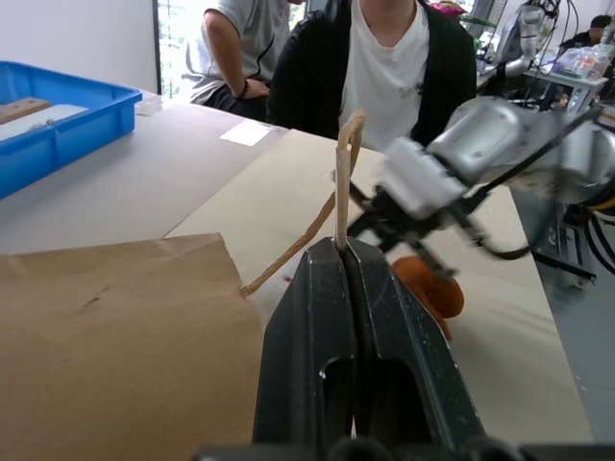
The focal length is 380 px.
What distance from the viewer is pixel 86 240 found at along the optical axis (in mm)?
374

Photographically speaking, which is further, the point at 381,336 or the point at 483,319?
the point at 483,319

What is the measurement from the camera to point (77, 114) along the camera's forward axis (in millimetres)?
473

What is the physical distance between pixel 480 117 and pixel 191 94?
1.399m

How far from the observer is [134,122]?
1.955ft

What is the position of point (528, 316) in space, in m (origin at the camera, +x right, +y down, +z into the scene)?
(0.223, 0.084, 0.376)

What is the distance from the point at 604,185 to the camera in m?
0.292

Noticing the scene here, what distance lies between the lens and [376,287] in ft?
0.231

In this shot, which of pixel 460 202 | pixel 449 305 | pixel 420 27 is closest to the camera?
pixel 460 202

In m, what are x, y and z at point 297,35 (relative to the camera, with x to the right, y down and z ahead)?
(-0.017, -0.472, 0.907)

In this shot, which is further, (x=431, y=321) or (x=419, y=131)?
(x=419, y=131)

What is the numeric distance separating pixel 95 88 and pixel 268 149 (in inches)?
11.13

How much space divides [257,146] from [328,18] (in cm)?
45.1

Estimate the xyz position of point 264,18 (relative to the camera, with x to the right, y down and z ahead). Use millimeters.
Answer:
(-139, -754, 1337)

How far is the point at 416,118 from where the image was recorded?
37.01 inches

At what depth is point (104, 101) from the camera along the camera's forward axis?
1.943 ft

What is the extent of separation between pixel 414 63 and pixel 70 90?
71.3cm

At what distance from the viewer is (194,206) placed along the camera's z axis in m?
0.456

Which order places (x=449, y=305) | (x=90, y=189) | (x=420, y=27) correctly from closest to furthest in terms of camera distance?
(x=449, y=305), (x=90, y=189), (x=420, y=27)

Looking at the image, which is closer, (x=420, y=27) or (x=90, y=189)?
(x=90, y=189)

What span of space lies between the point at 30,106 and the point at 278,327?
0.632 m

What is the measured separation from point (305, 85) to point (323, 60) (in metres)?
0.072

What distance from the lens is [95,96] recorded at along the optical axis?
1.944 feet
